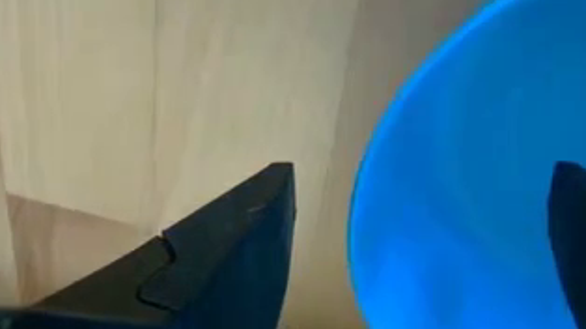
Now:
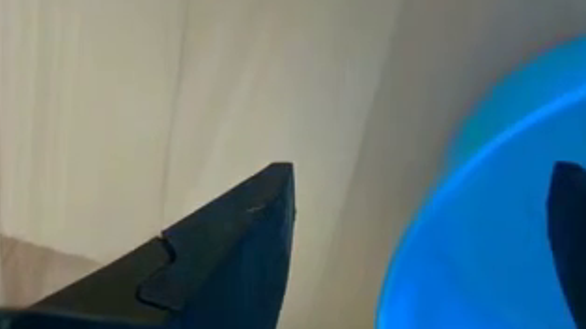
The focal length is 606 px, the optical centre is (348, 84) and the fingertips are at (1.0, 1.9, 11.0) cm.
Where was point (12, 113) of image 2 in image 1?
[2, 71]
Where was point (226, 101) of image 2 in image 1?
[205, 47]
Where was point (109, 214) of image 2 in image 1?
[106, 168]
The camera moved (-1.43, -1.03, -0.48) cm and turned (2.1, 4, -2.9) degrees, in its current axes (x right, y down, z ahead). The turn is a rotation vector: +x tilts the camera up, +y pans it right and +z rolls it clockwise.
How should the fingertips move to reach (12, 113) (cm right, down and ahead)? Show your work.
In image 1: (2, 71)
Lens distortion: small
Without the rotation = (2, 71) rotated by (-2.1, -4, 2.9) degrees = (-56, 74)
Parallax in x = -56 - 12 = -68 px
Pixels from centre = -56 - 348 = -404 px
Depth = (focal length × move right - pixels from centre × move ahead) / parallax = (606 × (-1.43) - (-404) × (-0.48)) / (-68) = (-866.58 - 193.92) / (-68) = -1060.5 / (-68) = 15.6 cm
Right of the camera ≈ -8.8 cm
Down from the camera ≈ 0.7 cm
Offset = (right, down, depth) - fingertips = (-8.8, 0.7, 15.6) - (1.0, 1.9, 11.0) = (-9.8, -1.2, 4.6) cm
If I closed now, would that point be between the fingertips? no
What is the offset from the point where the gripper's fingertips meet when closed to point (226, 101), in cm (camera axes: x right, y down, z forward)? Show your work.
In image 1: (205, 47)
Lens distortion: small
Without the rotation = (205, 47) rotated by (-2.1, -4, 2.9) degrees = (161, 60)
Parallax in x = 161 - 226 = -65 px
Pixels from centre = 161 - 348 = -187 px
Depth = (focal length × move right - pixels from centre × move ahead) / parallax = (606 × (-1.43) - (-187) × (-0.48)) / (-65) = (-866.58 - 89.76) / (-65) = -956.34 / (-65) = 14.7 cm
Right of the camera = (x - centre x) × depth / focal length = (226 - 348) × 14.7 / 606 = -3.0 cm
Down from the camera = (y - centre y) × depth / focal length = (101 - 84) × 14.7 / 606 = 0.4 cm
Offset = (right, down, depth) - fingertips = (-3.0, 0.4, 14.7) - (1.0, 1.9, 11.0) = (-4.0, -1.5, 3.7) cm
If I closed now, would that point be between the fingertips? no
